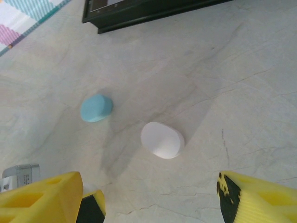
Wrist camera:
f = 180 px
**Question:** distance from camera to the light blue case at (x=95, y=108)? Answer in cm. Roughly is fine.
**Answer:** Maybe 31 cm.

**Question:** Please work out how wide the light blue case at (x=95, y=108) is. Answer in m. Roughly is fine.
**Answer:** I'd estimate 0.04 m.

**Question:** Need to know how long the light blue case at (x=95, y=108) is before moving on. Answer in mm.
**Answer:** It comes to about 63 mm.

